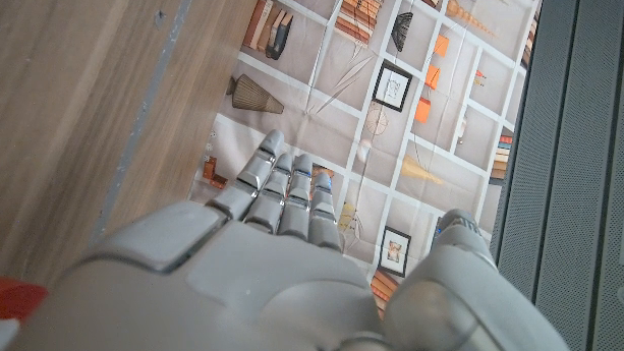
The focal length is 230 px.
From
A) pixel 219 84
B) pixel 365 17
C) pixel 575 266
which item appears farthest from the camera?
pixel 575 266

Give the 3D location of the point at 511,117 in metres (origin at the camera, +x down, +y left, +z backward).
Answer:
(-0.171, -0.638, -0.728)

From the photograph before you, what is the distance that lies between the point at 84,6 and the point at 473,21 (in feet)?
2.98

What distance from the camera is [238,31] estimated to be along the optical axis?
19.08 inches

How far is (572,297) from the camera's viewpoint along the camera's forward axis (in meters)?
0.96

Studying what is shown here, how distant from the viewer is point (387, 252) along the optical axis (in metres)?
0.62

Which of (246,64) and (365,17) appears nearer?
(246,64)

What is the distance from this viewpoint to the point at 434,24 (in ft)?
2.19

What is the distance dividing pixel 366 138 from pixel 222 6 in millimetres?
407

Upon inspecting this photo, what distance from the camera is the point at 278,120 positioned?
55.1 cm

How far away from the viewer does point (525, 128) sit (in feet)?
4.44

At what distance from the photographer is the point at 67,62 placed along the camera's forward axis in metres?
0.15

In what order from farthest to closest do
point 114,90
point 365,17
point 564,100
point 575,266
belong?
point 564,100 > point 575,266 > point 365,17 > point 114,90

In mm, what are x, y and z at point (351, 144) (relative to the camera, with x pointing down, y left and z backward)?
(-73, -104, -595)

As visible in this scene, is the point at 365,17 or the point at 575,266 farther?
the point at 575,266

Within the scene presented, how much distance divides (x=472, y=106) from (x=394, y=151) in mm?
301

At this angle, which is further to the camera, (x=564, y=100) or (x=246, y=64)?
(x=564, y=100)

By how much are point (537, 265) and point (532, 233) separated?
0.15 m

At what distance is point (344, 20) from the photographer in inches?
23.78

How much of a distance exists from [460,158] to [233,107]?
651 millimetres

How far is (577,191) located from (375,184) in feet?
3.77

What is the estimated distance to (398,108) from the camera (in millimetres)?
632

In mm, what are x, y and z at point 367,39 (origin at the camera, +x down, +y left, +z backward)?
(-338, -150, -617)
